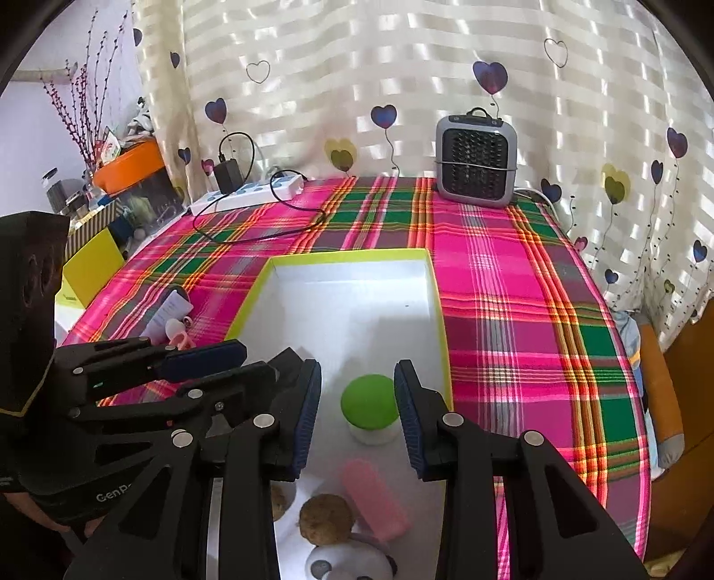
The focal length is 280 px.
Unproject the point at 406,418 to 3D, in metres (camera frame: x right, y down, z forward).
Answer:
(0.018, 0.043, 0.091)

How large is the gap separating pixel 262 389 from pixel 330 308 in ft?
0.382

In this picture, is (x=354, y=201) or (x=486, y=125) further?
(x=354, y=201)

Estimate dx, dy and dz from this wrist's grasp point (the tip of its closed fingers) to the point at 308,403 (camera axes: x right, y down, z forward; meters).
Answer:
(-0.017, 0.000, -0.039)

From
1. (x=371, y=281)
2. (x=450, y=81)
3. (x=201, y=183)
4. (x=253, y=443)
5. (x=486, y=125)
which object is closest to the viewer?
(x=253, y=443)

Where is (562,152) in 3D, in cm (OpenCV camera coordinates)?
(35.3, -24.9, 31.6)

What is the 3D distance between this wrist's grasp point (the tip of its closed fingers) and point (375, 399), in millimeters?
21

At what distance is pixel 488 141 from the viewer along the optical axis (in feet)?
0.950

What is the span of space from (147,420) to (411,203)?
40.1 cm

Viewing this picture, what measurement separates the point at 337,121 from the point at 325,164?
98mm

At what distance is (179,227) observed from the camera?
48.4 centimetres

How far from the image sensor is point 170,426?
0.271ft

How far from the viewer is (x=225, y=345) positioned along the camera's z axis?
0.489 ft

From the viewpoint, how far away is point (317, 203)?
0.431m

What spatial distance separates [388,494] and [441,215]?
333mm

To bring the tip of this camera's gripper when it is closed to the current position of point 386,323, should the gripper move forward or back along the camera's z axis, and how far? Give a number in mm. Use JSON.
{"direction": "forward", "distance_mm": 90}

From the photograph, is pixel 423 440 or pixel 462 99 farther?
pixel 462 99

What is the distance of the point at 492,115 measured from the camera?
0.345 metres

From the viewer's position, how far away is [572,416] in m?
0.130

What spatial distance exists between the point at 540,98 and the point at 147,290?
67.6 cm

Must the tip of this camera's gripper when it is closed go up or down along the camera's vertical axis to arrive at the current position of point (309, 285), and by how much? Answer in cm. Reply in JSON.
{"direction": "up", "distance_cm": 5.0}

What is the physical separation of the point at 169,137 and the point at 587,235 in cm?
89.1

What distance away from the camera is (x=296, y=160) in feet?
1.644

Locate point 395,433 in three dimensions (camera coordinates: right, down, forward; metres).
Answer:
(0.024, 0.081, 0.151)

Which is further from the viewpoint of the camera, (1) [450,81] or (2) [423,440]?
(1) [450,81]

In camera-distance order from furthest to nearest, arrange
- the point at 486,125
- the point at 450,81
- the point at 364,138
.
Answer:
the point at 364,138
the point at 450,81
the point at 486,125

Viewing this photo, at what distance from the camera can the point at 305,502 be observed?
0.113 m
